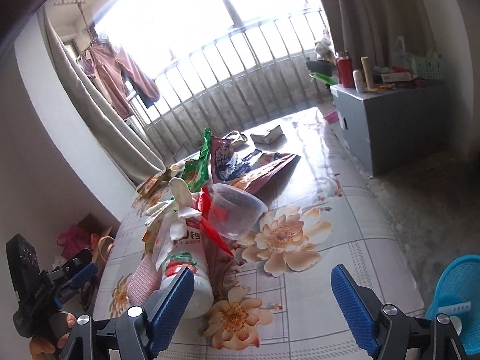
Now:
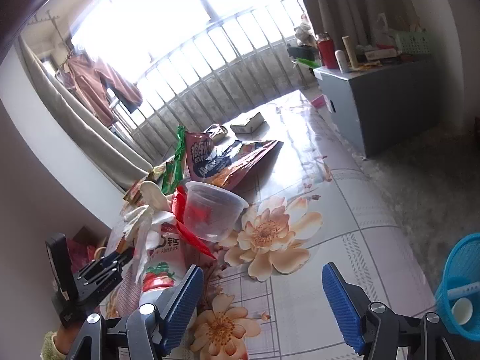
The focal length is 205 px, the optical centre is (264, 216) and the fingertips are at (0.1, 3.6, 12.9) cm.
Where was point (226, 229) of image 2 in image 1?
[245, 230]
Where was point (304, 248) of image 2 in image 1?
[315, 251]
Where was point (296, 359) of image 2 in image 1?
[302, 345]
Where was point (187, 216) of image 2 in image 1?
[213, 214]
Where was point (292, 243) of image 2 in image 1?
[305, 246]
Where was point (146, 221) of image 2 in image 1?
[169, 215]
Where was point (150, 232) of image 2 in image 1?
[174, 225]
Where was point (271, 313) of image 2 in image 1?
[283, 304]
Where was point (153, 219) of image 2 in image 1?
[179, 213]
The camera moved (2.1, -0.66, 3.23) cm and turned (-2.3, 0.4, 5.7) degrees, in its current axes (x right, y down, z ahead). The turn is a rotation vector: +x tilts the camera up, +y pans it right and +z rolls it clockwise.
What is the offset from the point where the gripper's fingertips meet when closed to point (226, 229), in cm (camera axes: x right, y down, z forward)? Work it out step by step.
Same point in image 1: (245, 230)
Lens distortion: small
Without the rotation = (245, 230) rotated by (2.3, -0.4, -5.7) degrees = (245, 224)
Shift in x = 245 - 226 = 19 px
Pixels from centre = 245 - 264 = -19 px
Depth = (focal length * move right - pixels from centre * move ahead) / shift = (205 * 2.1 - (-19) * 3.23) / 19 = (430.5 - (-61.37)) / 19 = 491.87 / 19 = 25.9 cm
Right of the camera = (x - centre x) * depth / focal length = (226 - 264) * 25.9 / 205 = -4.8 cm
Down from the camera = (y - centre y) * depth / focal length = (229 - 216) * 25.9 / 205 = 1.6 cm
Offset = (right, down, depth) - fingertips = (-4.8, 1.6, 25.9) - (0.1, 3.6, 12.9) = (-4.9, -2.0, 13.0) cm
Would closing now pinch that exact spot? no
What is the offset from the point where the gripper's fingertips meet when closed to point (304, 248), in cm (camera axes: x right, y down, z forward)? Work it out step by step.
Same point in image 1: (315, 251)
Lens distortion: too large to triangulate
Estimated depth: about 19.9 cm
Right of the camera = (x - centre x) * depth / focal length = (304 - 264) * 19.9 / 205 = 3.9 cm
Down from the camera = (y - centre y) * depth / focal length = (248 - 216) * 19.9 / 205 = 3.1 cm
Offset = (right, down, depth) - fingertips = (3.9, 3.1, 19.9) - (0.1, 3.6, 12.9) = (3.8, -0.5, 7.0) cm
Would closing now pinch that exact spot? no
